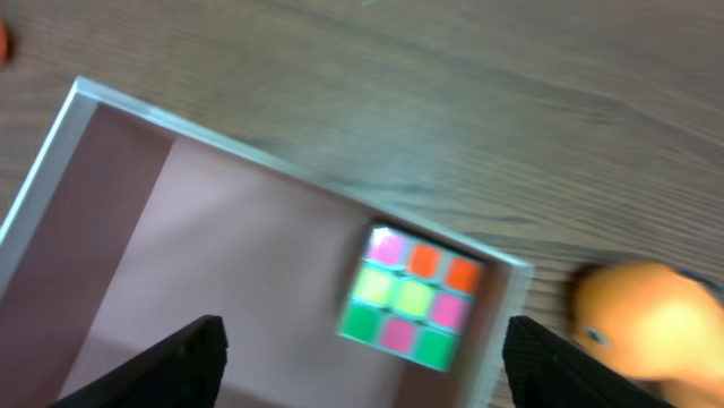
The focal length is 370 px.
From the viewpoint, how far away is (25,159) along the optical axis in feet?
0.720

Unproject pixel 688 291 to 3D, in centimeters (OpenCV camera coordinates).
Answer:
(17.4, 4.7, 19.1)

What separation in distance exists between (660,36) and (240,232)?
1.076 feet

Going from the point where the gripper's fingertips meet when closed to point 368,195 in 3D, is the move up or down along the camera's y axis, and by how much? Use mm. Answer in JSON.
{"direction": "up", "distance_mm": 39}

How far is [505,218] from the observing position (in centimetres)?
24.6

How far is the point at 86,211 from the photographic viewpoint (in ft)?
0.552

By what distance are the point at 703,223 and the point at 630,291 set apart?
119mm

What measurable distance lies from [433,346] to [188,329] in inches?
4.93

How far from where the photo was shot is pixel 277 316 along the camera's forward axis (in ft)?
0.744

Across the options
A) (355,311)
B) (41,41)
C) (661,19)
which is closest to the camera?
(355,311)

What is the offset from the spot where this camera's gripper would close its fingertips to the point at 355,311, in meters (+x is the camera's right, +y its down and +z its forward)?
(-0.001, 0.017, 0.080)

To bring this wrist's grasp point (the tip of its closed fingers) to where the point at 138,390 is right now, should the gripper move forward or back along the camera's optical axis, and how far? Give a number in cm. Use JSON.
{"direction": "back", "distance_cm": 3.2}

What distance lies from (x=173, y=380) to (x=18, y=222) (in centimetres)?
11.3

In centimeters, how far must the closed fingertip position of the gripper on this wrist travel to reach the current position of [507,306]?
9.1

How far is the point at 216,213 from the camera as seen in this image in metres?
0.227

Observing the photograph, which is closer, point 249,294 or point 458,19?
point 249,294

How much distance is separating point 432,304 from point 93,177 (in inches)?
6.56

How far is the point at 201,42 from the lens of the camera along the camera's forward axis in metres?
0.234

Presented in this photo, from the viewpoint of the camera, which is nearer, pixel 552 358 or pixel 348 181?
pixel 552 358

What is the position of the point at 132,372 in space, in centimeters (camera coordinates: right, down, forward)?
(-4.0, 3.0, 6.5)

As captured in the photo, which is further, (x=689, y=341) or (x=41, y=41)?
(x=41, y=41)

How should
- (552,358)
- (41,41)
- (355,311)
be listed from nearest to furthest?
(552,358) < (355,311) < (41,41)

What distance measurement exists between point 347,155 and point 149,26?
0.494 feet

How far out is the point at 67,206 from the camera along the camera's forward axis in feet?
0.507

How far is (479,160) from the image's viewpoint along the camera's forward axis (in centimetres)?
24.7

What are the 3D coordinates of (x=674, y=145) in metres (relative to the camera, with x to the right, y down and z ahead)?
(0.228, -0.041, 0.262)

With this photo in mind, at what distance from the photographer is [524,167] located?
0.819 ft
